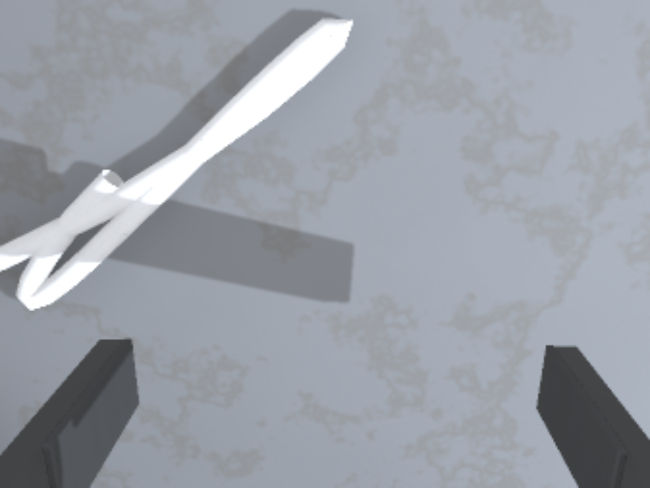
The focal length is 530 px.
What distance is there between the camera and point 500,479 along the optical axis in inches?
7.30

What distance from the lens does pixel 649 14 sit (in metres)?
0.127

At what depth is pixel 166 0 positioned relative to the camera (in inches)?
5.41

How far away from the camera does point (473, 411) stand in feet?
0.577

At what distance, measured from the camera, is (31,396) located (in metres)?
0.190

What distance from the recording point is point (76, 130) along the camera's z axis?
15.3 cm

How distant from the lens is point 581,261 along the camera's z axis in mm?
153

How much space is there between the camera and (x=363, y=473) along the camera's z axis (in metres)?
0.190

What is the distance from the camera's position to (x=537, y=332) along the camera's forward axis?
0.163 m
